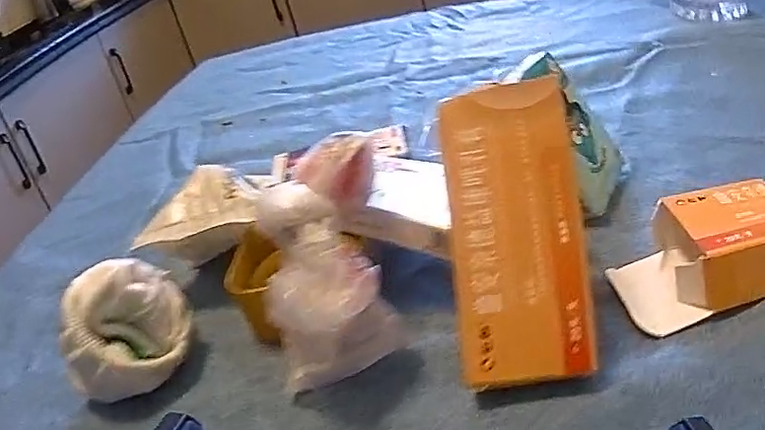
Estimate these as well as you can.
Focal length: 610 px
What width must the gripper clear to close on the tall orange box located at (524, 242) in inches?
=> Just about 1.9 inches.
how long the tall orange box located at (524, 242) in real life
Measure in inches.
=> Around 4.2 inches, longest side.
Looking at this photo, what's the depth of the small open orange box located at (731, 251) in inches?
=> It's 8.5 inches away.
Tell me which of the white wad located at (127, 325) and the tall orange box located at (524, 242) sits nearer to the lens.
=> Pretty sure it's the tall orange box.
